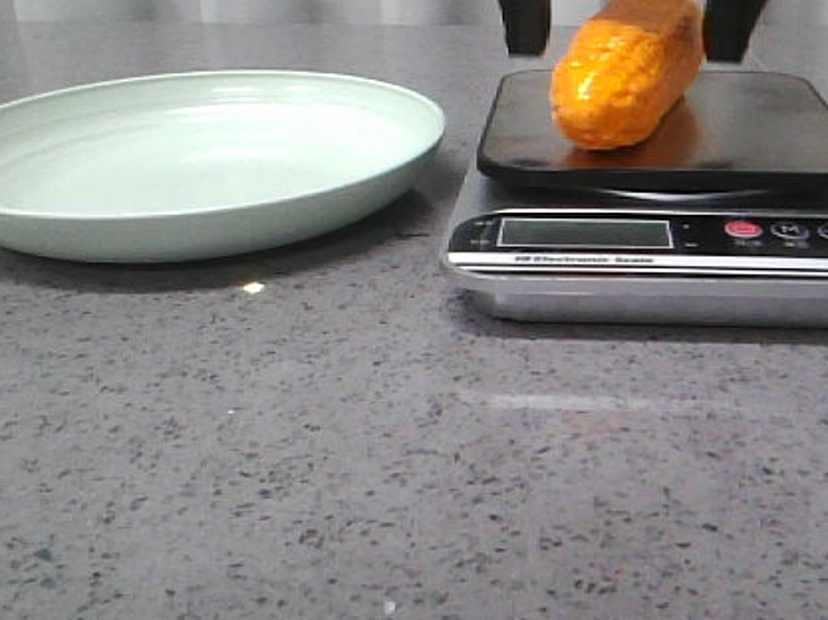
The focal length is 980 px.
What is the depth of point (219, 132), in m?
0.47
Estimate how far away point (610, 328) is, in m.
0.29
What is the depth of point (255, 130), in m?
0.47
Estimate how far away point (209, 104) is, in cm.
47.8
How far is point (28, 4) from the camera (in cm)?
76.1
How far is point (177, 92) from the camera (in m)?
0.47
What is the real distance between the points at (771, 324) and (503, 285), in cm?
8.0
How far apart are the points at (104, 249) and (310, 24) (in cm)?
57.1
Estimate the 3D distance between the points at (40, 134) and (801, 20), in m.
0.60
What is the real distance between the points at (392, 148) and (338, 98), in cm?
5.3
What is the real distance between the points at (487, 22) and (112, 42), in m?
0.31
